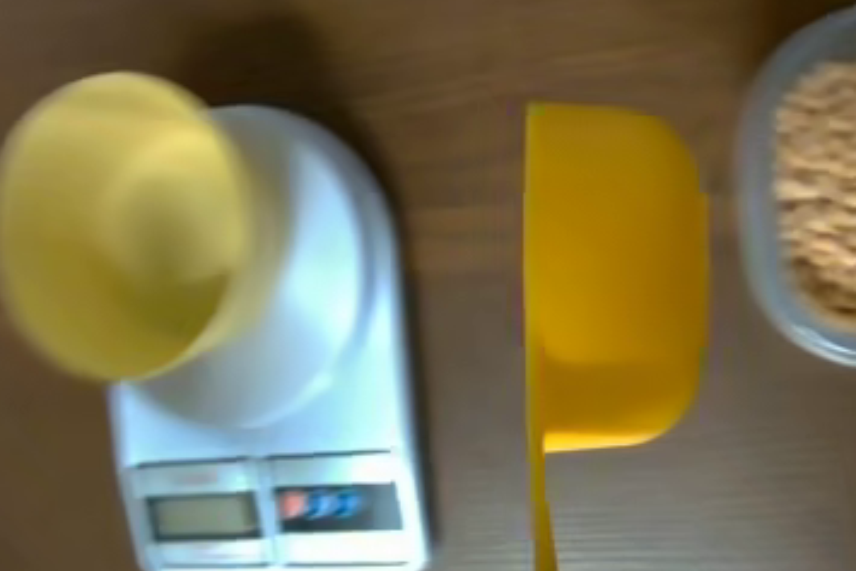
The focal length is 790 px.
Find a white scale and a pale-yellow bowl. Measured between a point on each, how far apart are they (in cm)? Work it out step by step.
White scale: at (268, 504), depth ≈ 37.0 cm
Pale-yellow bowl: at (112, 222), depth ≈ 35.0 cm
Difference in the image plane ≈ 14.5 cm
Depth difference = 37.0 - 35.0 = 2.0 cm
Total distance = sqrt(difference in the image plane^2 + depth difference^2) = sqrt(14.5^2 + 2.0^2) = 14.6 cm
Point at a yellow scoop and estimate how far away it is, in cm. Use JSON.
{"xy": [613, 275], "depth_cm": 11.3}
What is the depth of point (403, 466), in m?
0.351
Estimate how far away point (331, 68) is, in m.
0.365
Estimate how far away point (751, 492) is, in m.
0.339
